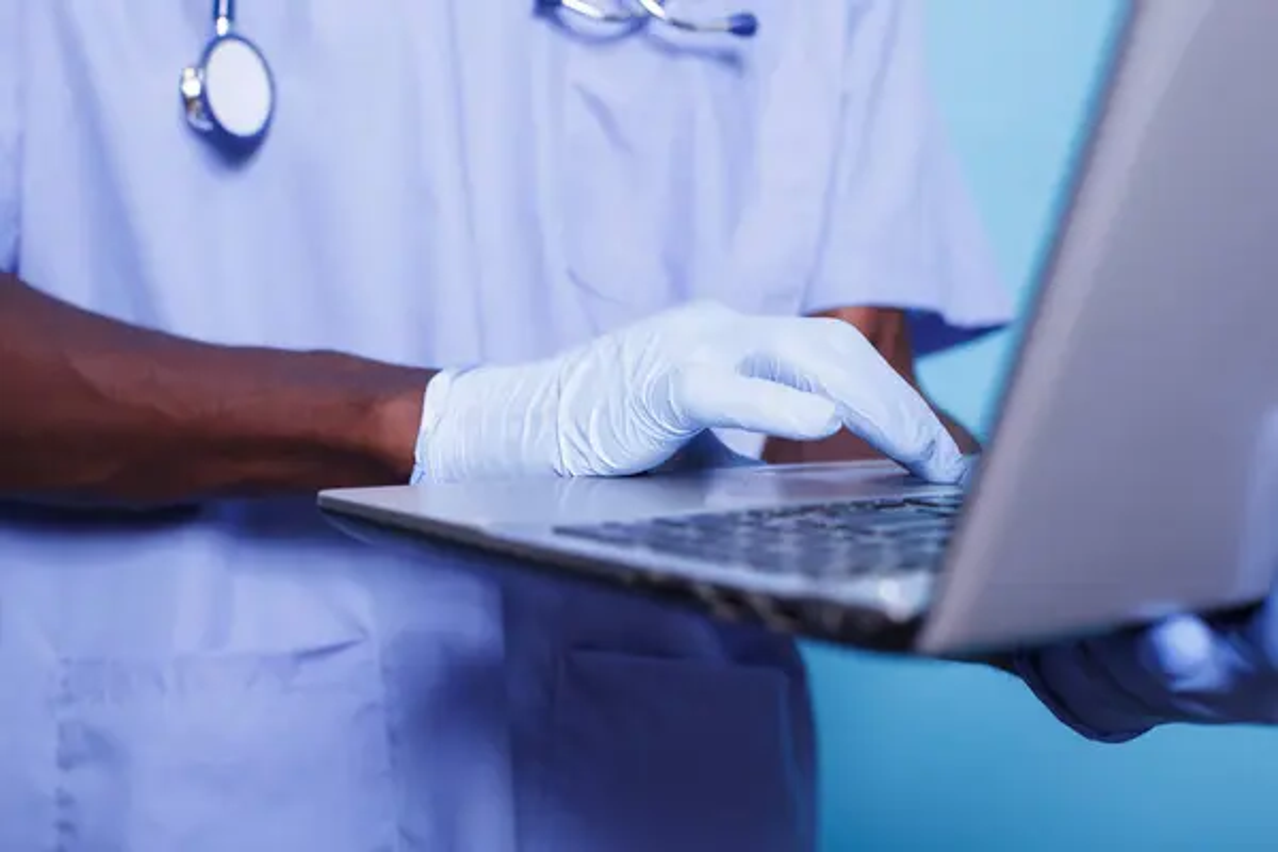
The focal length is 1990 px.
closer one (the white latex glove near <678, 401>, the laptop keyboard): the laptop keyboard
